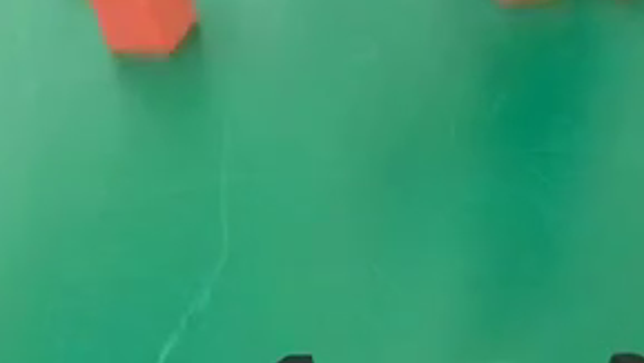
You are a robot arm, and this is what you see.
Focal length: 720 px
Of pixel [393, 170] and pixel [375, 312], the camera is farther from pixel [393, 170].
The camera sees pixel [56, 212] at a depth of 25.8cm.
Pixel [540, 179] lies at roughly 23.5cm from the camera.
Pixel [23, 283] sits 23.5cm from the camera.
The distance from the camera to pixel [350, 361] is 19.3cm.
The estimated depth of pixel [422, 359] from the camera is 19.0cm.
